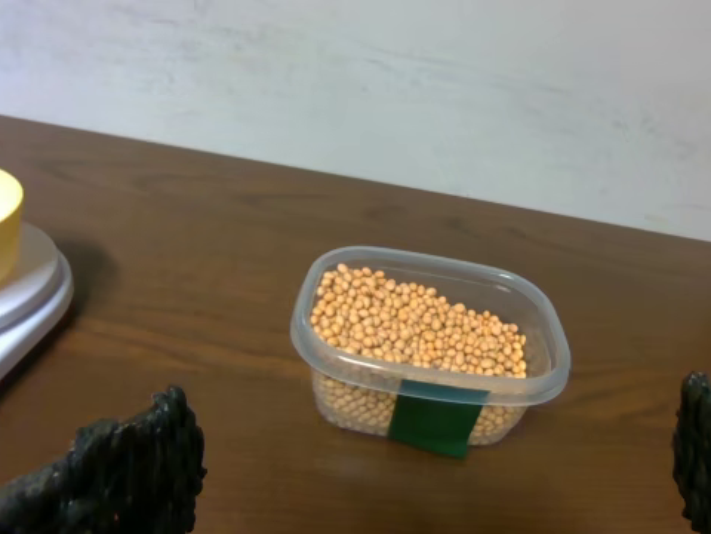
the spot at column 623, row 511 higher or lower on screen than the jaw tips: Lower
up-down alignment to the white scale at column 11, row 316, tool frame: Down 6.6 cm
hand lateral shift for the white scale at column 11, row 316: Left 23.4 cm
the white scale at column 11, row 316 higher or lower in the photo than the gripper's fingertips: Higher
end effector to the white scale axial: 15.7 cm
